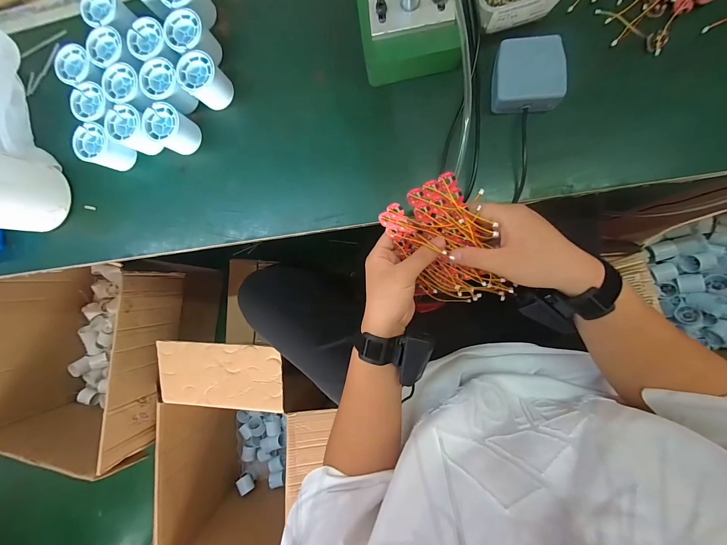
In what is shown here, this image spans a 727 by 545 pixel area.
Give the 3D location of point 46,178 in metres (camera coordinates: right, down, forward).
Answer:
(-0.471, -0.140, 0.455)

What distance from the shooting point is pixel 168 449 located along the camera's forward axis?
0.852 meters

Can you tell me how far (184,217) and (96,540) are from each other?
226.0 centimetres

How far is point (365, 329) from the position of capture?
1.234 ft

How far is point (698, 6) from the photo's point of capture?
361mm

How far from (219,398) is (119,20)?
76.8 centimetres

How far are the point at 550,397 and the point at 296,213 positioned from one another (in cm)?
43.7

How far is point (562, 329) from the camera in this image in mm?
360

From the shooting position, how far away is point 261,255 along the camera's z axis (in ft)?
4.017

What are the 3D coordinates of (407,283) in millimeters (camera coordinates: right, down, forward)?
(53, 12, 358)

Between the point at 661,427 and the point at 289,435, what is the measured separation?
738mm

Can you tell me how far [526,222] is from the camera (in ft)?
1.067

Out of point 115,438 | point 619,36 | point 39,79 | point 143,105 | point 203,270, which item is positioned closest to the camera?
point 619,36

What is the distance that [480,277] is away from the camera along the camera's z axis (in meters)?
0.376

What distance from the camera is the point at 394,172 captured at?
1.513 ft

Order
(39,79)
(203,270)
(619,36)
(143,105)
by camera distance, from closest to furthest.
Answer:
(619,36) → (143,105) → (39,79) → (203,270)

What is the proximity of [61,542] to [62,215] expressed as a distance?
2.107 meters

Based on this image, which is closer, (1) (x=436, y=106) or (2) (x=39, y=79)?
(1) (x=436, y=106)

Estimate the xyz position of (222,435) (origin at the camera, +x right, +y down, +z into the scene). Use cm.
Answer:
(-49.4, 57.3, 107.8)

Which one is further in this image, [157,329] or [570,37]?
[157,329]

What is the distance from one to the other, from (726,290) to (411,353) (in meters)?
1.099

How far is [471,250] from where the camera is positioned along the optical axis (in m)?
0.354

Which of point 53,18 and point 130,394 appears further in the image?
point 130,394
